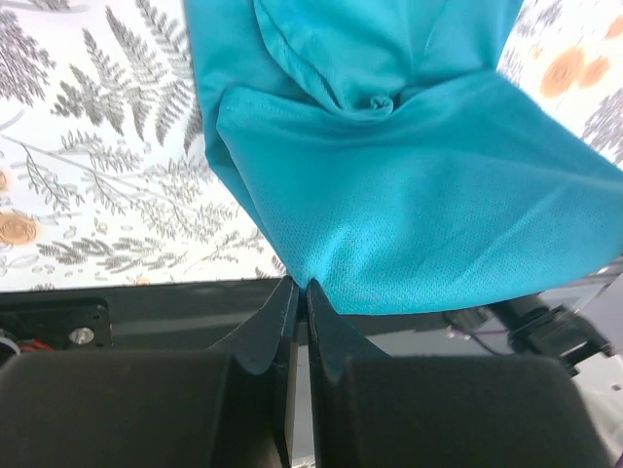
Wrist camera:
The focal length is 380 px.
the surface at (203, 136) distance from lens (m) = 0.267
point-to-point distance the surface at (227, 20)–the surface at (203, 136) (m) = 0.076
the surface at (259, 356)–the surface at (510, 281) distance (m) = 0.140
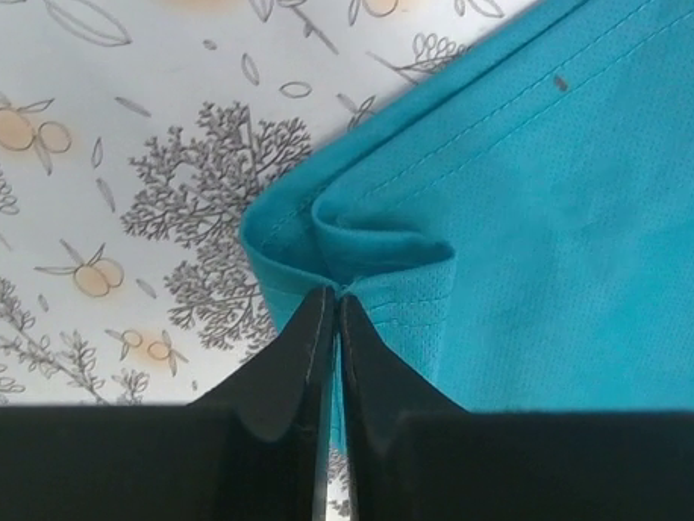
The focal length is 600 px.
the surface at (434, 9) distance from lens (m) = 0.139
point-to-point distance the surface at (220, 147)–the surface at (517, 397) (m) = 0.122
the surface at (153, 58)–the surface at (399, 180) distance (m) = 0.069
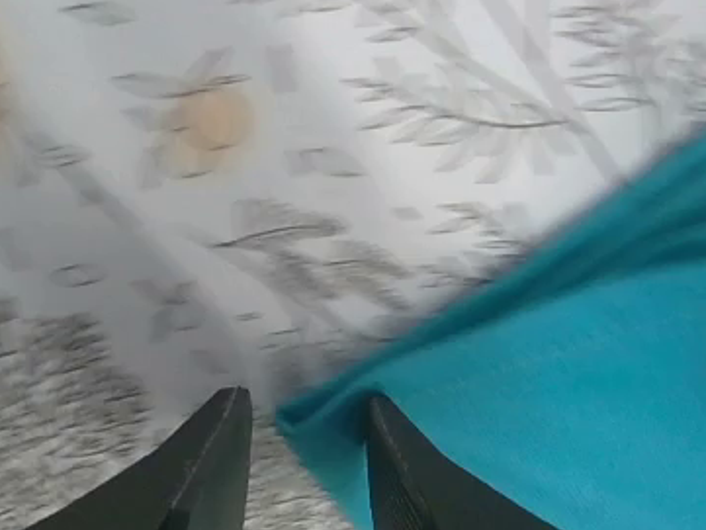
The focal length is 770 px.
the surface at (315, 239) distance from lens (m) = 0.140
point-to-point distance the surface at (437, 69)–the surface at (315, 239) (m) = 0.036
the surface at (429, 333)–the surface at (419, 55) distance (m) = 0.051
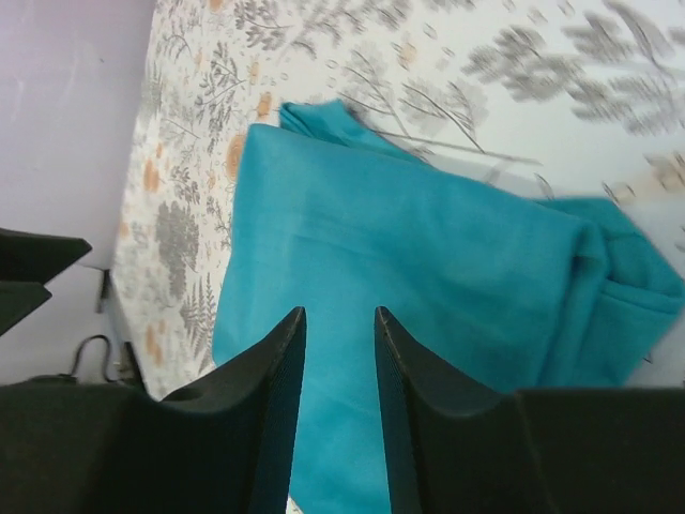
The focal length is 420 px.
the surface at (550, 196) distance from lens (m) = 0.150
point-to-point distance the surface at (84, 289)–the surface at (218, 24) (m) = 0.564
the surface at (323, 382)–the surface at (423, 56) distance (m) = 0.161
